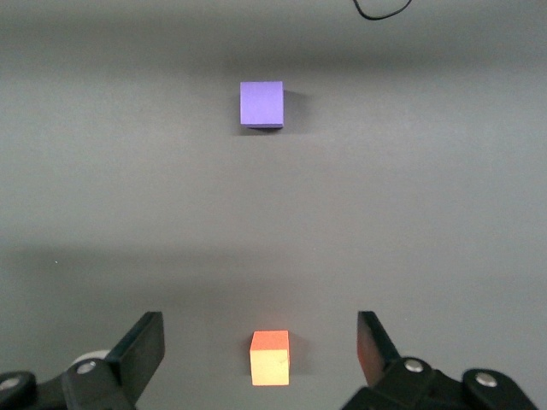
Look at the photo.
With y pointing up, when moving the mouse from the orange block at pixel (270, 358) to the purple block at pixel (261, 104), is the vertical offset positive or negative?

positive

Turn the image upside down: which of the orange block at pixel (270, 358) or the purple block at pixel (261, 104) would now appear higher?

the orange block

